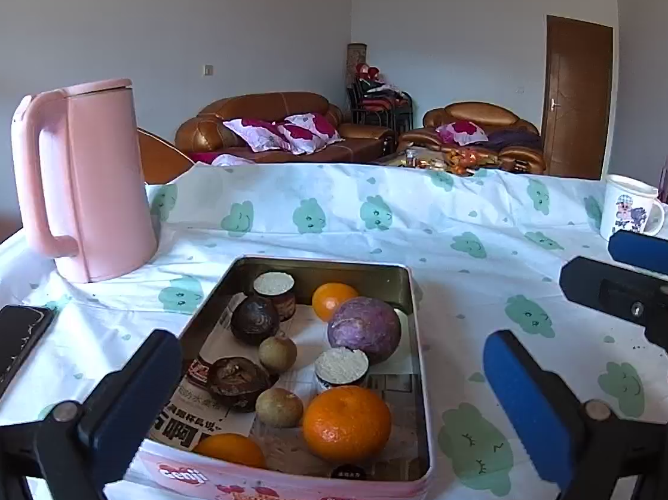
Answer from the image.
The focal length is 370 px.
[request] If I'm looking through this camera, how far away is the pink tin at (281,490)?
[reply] In camera coordinates, the pink tin at (281,490) has a depth of 12.7cm.
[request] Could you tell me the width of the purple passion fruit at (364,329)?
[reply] To fit around the purple passion fruit at (364,329), the fingers should spread 4.9cm.
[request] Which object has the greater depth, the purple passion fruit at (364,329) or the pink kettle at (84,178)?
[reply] In this photo, of the purple passion fruit at (364,329) and the pink kettle at (84,178), the more distant one is the pink kettle.
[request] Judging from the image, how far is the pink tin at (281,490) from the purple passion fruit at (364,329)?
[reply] The pink tin at (281,490) and the purple passion fruit at (364,329) are 11.9cm apart.
